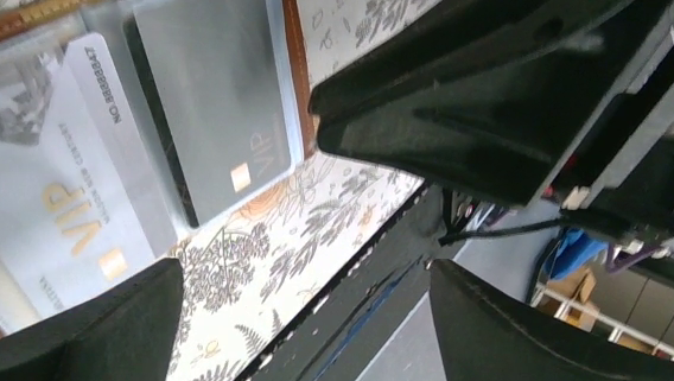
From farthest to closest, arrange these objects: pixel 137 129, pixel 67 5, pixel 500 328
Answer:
pixel 137 129
pixel 67 5
pixel 500 328

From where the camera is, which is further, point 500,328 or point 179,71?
point 179,71

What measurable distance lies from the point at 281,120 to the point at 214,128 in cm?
3.3

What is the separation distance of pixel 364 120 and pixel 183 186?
7.2 centimetres

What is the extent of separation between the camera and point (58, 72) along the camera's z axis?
139 millimetres

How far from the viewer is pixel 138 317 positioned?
108mm

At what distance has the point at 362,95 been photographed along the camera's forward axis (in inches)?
7.31

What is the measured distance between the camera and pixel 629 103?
0.544 ft

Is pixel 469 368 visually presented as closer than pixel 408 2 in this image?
Yes

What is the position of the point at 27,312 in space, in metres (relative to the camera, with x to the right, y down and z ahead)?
(-0.099, 0.039, 0.157)

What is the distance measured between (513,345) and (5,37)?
0.142m

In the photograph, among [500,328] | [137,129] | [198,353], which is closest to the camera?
[500,328]

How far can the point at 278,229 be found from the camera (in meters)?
0.262

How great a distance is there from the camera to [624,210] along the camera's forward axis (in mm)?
373

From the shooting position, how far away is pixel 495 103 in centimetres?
17.1

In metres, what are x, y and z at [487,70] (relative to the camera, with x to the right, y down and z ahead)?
(0.045, -0.036, 0.156)

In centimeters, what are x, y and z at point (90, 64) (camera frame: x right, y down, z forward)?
(-7.2, -3.7, 14.5)

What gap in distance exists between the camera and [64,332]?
3.35 inches

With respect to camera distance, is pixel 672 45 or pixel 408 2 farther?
pixel 408 2

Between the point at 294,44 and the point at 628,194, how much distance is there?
0.287 m

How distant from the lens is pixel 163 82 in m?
0.164

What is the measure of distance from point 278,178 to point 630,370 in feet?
0.567

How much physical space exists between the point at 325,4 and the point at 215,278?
0.135 meters
